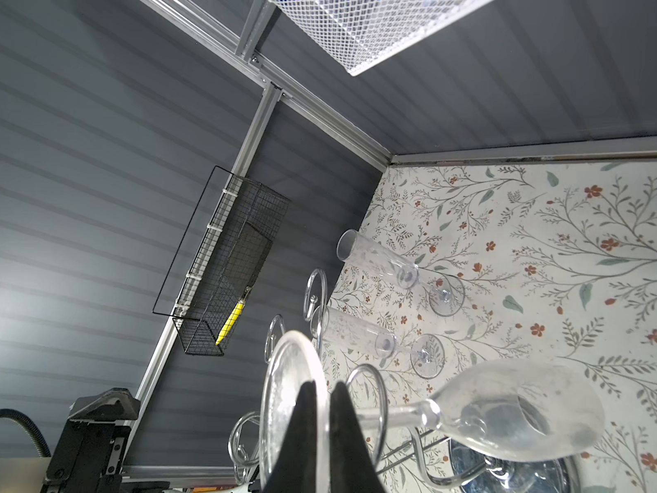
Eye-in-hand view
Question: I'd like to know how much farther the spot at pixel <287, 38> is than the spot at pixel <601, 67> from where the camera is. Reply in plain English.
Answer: The gap is 21.2 cm.

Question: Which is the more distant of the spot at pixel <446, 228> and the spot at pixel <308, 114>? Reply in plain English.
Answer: Looks like the spot at pixel <308, 114>.

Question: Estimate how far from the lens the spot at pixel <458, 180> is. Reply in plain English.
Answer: I'd estimate 58.3 cm.

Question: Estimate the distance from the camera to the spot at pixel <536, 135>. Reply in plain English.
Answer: 47.3 cm, roughly.

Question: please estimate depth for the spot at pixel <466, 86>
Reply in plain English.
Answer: Roughly 43.8 cm.

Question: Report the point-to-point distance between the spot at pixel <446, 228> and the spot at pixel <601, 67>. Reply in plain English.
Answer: 30.5 cm

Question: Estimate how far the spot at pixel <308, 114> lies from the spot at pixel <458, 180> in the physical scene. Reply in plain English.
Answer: I'd say 40.9 cm.

